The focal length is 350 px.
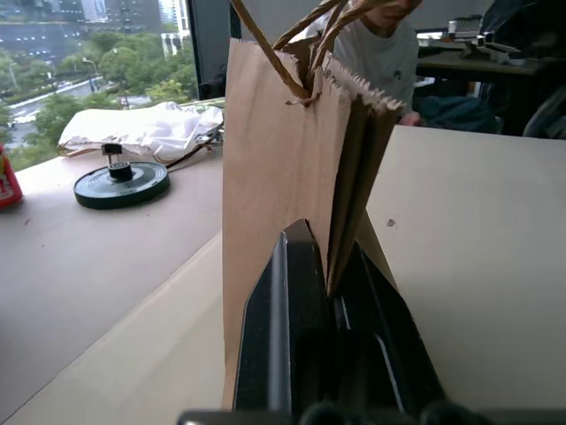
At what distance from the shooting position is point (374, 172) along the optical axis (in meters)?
0.06

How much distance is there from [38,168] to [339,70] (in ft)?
1.82

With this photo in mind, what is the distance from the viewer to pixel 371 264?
0.231 ft

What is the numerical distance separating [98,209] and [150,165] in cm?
10.2

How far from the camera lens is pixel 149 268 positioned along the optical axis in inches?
11.02

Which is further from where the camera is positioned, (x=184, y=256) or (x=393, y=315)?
(x=184, y=256)

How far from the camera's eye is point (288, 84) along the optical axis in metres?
0.10

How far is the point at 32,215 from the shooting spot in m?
0.37

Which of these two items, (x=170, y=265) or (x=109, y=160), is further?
(x=109, y=160)

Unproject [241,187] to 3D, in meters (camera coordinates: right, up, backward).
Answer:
(-0.020, 0.013, -0.163)

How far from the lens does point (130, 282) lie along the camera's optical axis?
0.870ft

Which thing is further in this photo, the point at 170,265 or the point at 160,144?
the point at 160,144

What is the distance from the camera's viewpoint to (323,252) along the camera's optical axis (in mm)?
69

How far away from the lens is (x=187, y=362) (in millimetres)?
199

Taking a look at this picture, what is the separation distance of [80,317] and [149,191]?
0.19 metres

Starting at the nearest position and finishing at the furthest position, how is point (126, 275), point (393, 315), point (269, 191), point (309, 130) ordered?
point (393, 315)
point (309, 130)
point (269, 191)
point (126, 275)

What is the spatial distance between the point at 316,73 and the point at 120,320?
0.704 feet

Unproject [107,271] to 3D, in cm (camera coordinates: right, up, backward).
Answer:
(-14.4, -4.6, -27.9)

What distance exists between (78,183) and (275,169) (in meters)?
0.38

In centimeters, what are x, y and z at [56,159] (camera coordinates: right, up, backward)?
(-35.0, 8.3, -52.3)

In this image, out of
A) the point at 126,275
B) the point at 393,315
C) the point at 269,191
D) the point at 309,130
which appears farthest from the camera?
the point at 126,275

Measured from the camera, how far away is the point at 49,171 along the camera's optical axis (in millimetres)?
481
